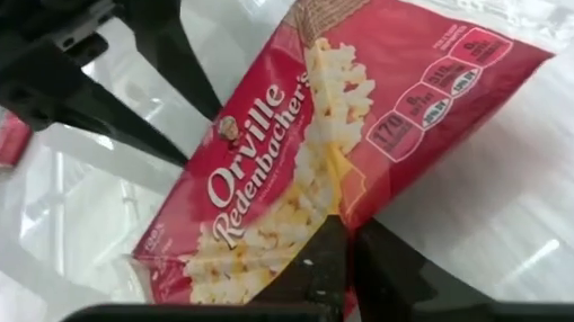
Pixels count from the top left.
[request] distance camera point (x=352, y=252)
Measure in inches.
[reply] approx. 3.5in
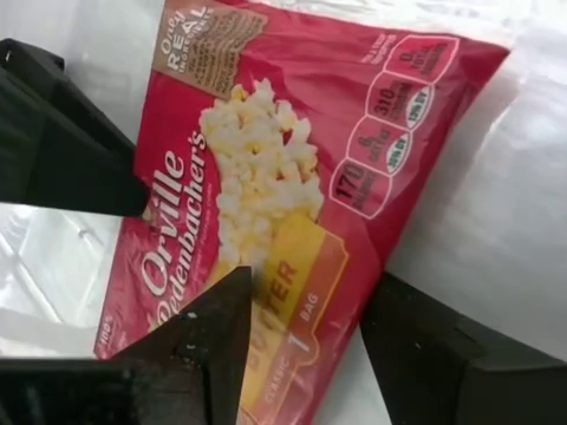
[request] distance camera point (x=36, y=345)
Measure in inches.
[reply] approx. 7.8in
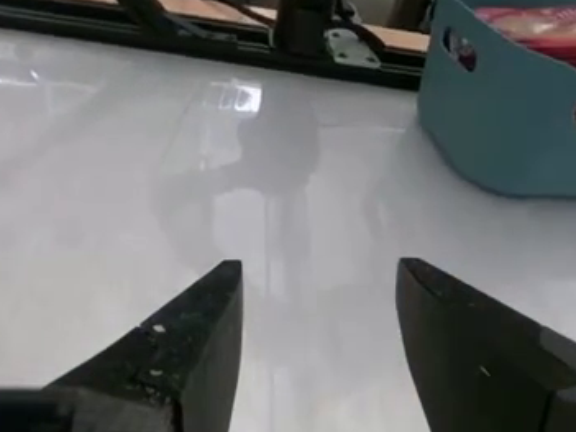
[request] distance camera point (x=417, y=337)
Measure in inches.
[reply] approx. 3.8in
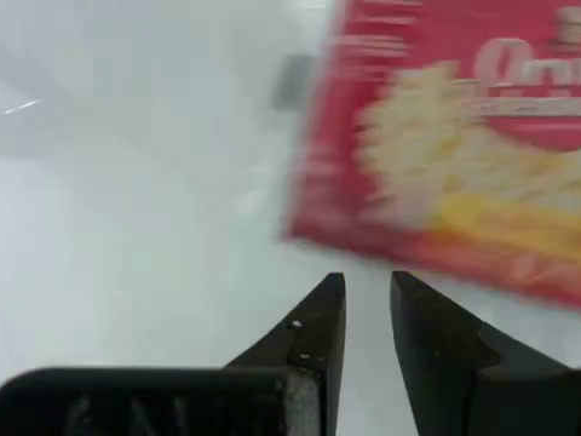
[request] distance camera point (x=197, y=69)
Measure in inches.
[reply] approx. 6.5in
